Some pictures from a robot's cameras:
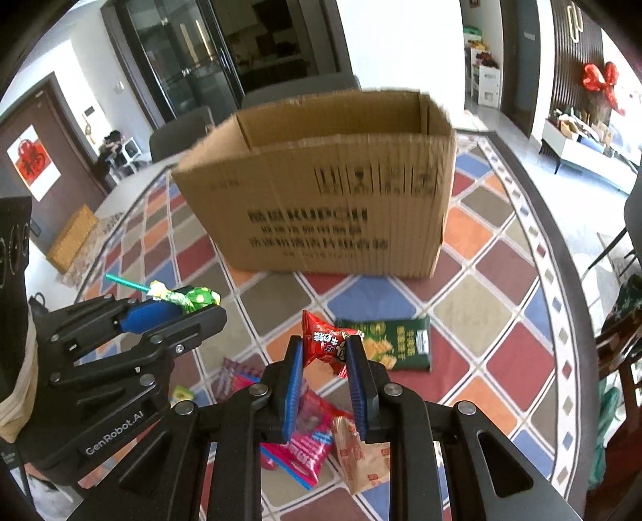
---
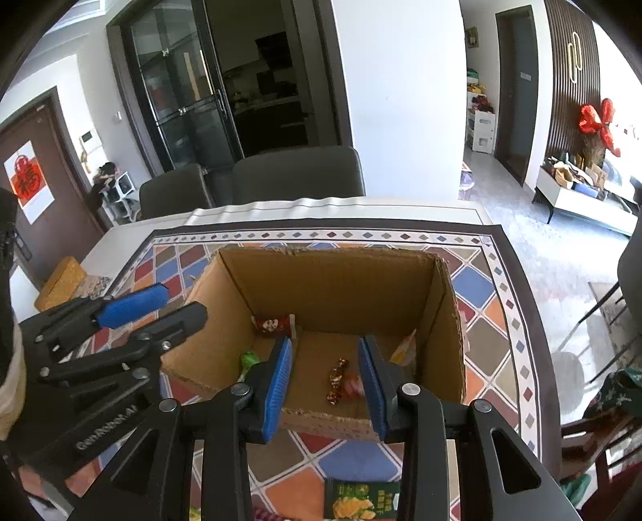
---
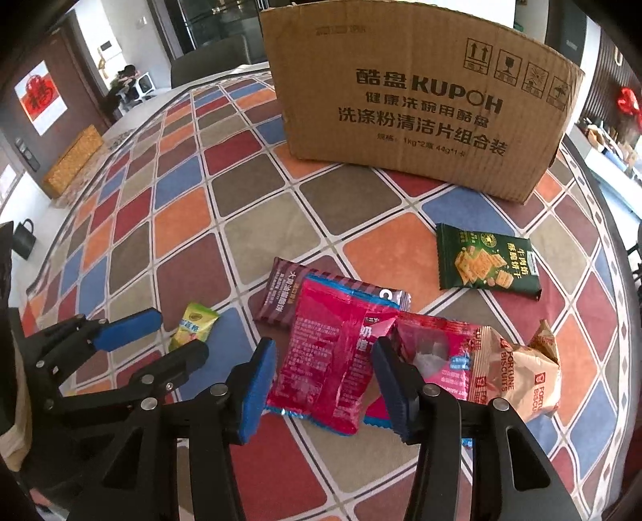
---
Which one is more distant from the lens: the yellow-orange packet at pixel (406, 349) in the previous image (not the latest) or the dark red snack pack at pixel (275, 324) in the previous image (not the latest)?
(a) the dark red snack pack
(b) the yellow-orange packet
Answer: a
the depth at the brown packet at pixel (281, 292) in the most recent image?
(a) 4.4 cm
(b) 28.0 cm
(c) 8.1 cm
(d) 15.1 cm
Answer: d
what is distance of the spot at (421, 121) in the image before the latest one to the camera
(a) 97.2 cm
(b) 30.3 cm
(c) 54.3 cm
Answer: a
